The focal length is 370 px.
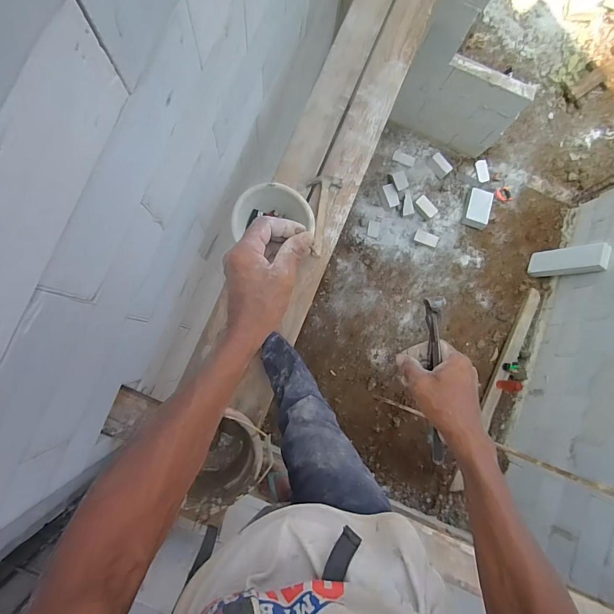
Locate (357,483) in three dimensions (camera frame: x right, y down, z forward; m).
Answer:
(0.081, 0.286, 0.603)

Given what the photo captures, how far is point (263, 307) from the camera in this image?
38.6 cm

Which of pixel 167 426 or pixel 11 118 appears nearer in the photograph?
pixel 167 426

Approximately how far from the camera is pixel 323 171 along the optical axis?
1369 mm

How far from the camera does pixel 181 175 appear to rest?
100.7cm

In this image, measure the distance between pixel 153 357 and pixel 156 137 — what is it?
31.79 inches

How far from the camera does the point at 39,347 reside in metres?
0.672

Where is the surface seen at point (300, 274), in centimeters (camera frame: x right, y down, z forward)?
(-2.1, -11.5, 131.8)

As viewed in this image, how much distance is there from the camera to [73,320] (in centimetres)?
74.8

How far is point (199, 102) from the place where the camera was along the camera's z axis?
946 millimetres

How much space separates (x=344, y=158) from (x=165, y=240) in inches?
28.95

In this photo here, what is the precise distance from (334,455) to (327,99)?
4.332 ft

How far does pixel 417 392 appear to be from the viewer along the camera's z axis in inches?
17.82

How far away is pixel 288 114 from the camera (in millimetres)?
2033

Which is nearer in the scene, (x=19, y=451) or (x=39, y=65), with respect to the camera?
(x=39, y=65)

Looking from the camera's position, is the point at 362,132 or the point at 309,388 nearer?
the point at 309,388

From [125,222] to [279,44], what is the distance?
1.119 m

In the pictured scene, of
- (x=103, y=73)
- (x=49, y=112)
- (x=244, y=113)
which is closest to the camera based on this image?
(x=49, y=112)

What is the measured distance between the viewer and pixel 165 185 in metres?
0.931

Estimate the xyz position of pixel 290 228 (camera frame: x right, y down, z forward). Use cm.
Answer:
(-1.9, -8.8, 41.8)

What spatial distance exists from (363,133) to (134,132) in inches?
37.88

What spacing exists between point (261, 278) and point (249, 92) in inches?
47.25

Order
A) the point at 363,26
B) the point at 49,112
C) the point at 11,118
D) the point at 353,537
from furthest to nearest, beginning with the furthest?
the point at 363,26 → the point at 49,112 → the point at 11,118 → the point at 353,537
